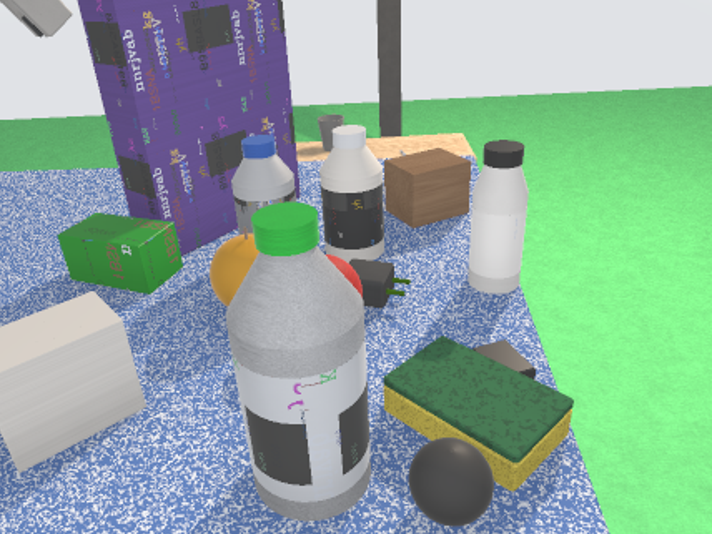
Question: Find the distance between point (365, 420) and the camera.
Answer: Approximately 31.0 centimetres

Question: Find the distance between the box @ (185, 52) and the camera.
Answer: Approximately 52.7 centimetres

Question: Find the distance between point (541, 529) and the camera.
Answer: Approximately 30.8 centimetres

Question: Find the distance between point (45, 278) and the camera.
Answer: Approximately 55.9 centimetres

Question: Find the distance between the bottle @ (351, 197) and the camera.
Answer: Approximately 52.6 centimetres

